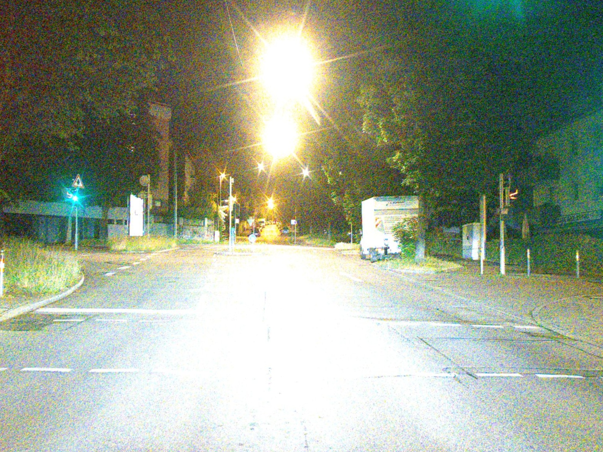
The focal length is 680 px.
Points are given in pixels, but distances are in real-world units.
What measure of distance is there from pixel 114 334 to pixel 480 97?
19.3 meters

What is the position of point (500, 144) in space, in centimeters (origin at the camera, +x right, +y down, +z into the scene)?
(798, -313, 2730)

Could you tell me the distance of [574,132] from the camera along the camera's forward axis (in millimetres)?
42391

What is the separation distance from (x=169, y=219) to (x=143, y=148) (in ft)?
58.9

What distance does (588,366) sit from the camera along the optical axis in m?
7.97

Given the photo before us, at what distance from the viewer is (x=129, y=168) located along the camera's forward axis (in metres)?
48.5

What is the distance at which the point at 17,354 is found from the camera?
26.8ft

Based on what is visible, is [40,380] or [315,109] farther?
[315,109]

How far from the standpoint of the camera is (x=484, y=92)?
25.3 m

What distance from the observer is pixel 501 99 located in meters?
27.3

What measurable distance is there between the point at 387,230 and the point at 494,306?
17371 mm

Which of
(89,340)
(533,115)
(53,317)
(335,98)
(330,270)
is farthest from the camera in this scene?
(335,98)

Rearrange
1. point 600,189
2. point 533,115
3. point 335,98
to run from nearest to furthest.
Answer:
point 533,115 < point 600,189 < point 335,98

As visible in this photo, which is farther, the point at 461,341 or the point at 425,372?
the point at 461,341

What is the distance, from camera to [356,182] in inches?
1687

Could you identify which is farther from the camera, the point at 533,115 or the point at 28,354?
the point at 533,115

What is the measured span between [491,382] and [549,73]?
76.2 ft

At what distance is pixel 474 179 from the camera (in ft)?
88.3

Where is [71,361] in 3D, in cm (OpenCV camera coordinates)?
(-265, 149, 776)

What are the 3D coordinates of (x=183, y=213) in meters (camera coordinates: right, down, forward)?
(-12.28, -1.26, 70.21)

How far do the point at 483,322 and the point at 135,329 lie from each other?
592 centimetres

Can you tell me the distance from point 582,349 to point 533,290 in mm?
8474

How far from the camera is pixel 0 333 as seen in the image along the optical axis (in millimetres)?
9933
